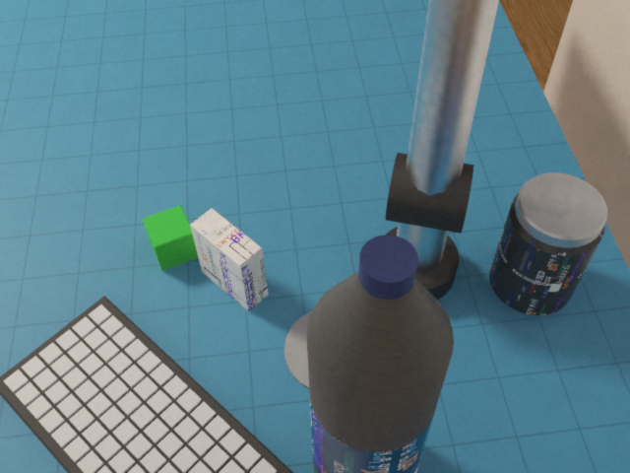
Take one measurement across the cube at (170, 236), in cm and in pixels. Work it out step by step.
Physical size ≈ 5.7 cm
Endpoints: (162, 212), (180, 263)
Size in pixels = √((180 - 162)² + (263 - 212)²) = 54 px
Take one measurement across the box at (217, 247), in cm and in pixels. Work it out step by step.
Physical size ≈ 10.2 cm
Endpoints: (190, 224), (267, 290)
Size in pixels = √((267 - 190)² + (290 - 224)²) = 101 px
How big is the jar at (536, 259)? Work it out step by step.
Physical size ≈ 14.0 cm
Endpoints: (513, 307), (577, 179)
Size in pixels = √((577 - 513)² + (307 - 179)²) = 143 px
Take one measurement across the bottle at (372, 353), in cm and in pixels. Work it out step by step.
Physical size ≈ 8.4 cm
Endpoints: (307, 353), (452, 353)
Size in pixels = 452 - 307 = 145 px
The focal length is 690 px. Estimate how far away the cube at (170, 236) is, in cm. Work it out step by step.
Depth = focal length × physical size / size in pixels = 690 × 5.7 / 54 = 72.8 cm
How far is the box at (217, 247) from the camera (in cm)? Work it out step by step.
Depth = focal length × physical size / size in pixels = 690 × 10.2 / 101 = 69.7 cm
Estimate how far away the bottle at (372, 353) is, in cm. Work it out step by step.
Depth = focal length × physical size / size in pixels = 690 × 8.4 / 145 = 40.0 cm
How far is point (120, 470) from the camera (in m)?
0.582
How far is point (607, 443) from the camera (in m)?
0.607
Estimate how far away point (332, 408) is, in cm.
42.0
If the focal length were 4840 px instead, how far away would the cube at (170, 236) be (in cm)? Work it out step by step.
Depth = focal length × physical size / size in pixels = 4840 × 5.7 / 54 = 510.9 cm
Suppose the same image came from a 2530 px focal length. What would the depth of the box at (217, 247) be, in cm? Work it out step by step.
Depth = focal length × physical size / size in pixels = 2530 × 10.2 / 101 = 255.5 cm
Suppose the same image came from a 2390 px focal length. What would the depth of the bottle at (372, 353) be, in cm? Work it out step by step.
Depth = focal length × physical size / size in pixels = 2390 × 8.4 / 145 = 138.5 cm
